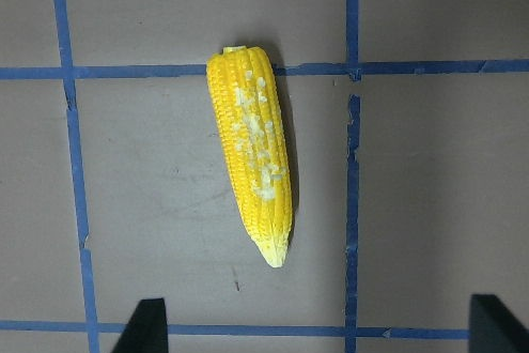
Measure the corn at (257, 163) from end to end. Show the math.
True size ≈ 18.3 cm
Endpoints: (234, 48), (278, 267)
Apparent size = √((278 − 234)² + (267 − 48)²) = 223 px
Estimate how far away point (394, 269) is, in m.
0.436
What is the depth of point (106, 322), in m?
0.462
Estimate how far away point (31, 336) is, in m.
0.470
